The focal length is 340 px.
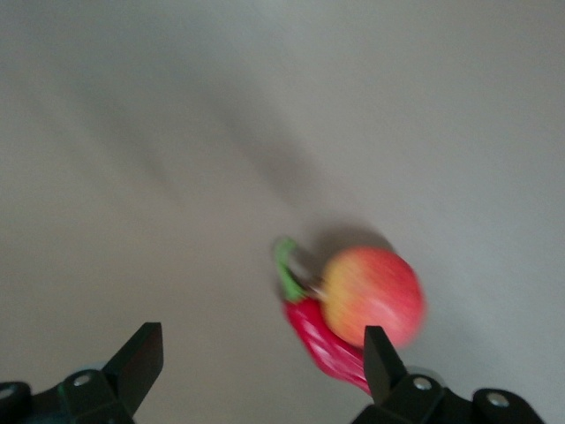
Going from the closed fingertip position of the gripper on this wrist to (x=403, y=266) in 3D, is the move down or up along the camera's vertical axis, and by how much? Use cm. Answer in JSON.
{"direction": "up", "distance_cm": 2.5}

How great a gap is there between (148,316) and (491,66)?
0.367 meters

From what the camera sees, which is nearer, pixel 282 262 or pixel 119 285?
pixel 282 262

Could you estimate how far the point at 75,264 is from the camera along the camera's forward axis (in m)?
0.335

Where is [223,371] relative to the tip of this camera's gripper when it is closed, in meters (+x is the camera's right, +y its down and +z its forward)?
(-0.051, 0.093, 0.176)

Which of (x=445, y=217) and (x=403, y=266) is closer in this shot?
(x=403, y=266)

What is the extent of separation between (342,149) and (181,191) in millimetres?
145

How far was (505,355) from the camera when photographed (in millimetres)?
300

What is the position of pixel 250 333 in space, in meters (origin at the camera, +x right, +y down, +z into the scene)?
(-0.034, 0.113, 0.327)

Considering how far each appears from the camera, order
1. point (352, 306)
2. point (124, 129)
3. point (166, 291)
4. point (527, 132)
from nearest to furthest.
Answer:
1. point (352, 306)
2. point (527, 132)
3. point (124, 129)
4. point (166, 291)

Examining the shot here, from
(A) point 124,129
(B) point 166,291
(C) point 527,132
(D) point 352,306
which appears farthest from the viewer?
(B) point 166,291

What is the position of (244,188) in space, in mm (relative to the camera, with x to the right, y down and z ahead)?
(-36, -24, 297)

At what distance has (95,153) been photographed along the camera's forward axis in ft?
1.007

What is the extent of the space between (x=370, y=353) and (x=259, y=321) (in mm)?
200

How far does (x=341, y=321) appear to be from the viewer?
24.5 cm

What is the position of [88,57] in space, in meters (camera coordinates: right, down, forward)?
(-0.168, -0.135, 0.289)

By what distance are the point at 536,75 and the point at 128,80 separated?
1.054 ft

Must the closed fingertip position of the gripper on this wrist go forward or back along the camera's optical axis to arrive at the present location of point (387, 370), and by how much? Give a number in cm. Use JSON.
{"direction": "back", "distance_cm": 4.9}

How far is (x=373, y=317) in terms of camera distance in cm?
23.4

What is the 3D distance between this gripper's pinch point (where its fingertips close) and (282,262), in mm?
137

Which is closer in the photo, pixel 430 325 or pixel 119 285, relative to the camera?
pixel 430 325

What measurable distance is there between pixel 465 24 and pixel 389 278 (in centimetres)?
19.4

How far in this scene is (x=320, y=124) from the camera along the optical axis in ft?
0.910

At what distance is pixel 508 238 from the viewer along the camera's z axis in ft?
0.912

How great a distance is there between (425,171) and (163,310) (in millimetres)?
272

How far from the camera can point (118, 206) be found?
31.6 centimetres

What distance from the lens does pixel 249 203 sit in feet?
0.982
